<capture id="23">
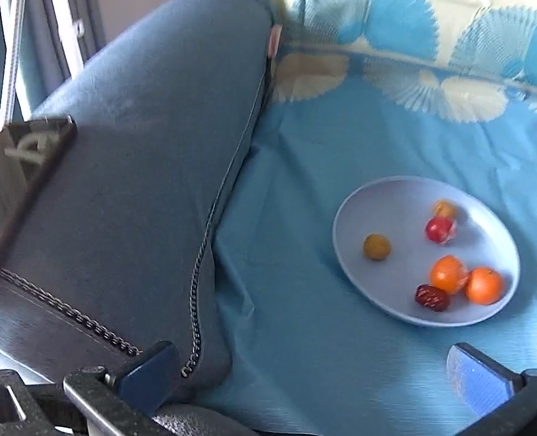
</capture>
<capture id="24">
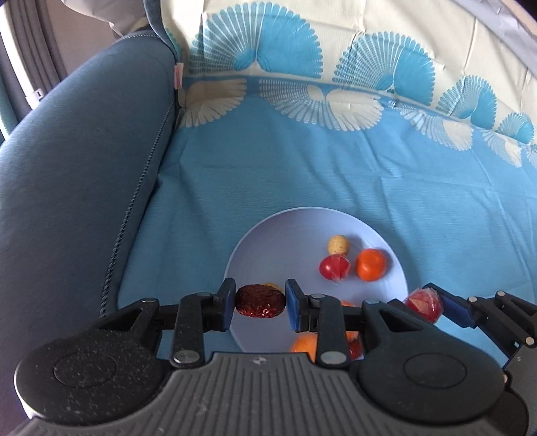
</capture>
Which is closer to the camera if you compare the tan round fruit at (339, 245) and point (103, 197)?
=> Point (103, 197) sits closer.
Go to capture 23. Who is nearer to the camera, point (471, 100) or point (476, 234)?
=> Should be point (476, 234).
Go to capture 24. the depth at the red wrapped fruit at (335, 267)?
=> About 248 mm.
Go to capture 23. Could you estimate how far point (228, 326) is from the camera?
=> That's 329 mm.
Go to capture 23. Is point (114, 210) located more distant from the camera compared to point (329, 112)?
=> No
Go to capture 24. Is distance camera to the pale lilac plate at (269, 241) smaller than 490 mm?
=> Yes
